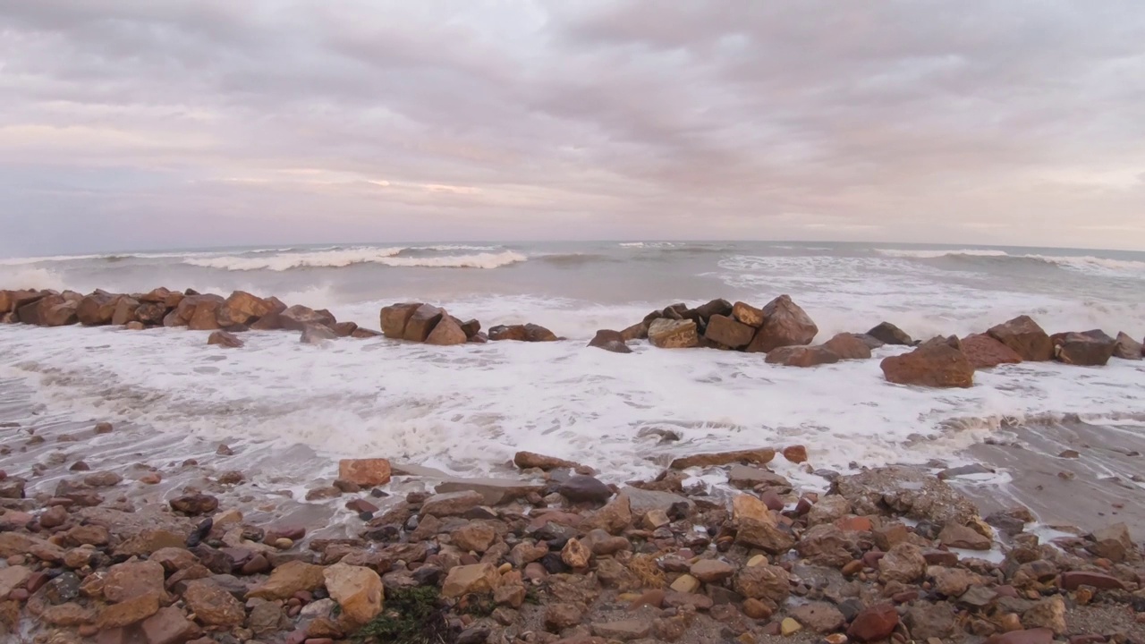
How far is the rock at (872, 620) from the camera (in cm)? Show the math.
Edges: (846, 630), (899, 620)
Physical size ~ 21.1 cm
Apparent size = sqrt((899 - 846)**2 + (630 - 620)**2) = 54 px
Focal length ~ 640 px
Distance = focal length * physical size / apparent size = 640 * 21.1 / 54 = 250.1 cm
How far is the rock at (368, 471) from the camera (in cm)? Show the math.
Edges: (338, 473), (391, 473)
Physical size ~ 35.5 cm
Apparent size = 391 - 338 = 53 px
Distance = focal length * physical size / apparent size = 640 * 35.5 / 53 = 428.7 cm
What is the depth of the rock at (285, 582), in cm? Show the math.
Edges: (247, 594), (323, 569)
Physical size ~ 35.6 cm
Apparent size = sqrt((323 - 247)**2 + (594 - 569)**2) = 80 px
Distance = focal length * physical size / apparent size = 640 * 35.6 / 80 = 284.8 cm
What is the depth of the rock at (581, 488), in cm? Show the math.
Edges: (555, 489), (611, 489)
Physical size ~ 34.6 cm
Apparent size = 611 - 555 = 56 px
Distance = focal length * physical size / apparent size = 640 * 34.6 / 56 = 395.4 cm
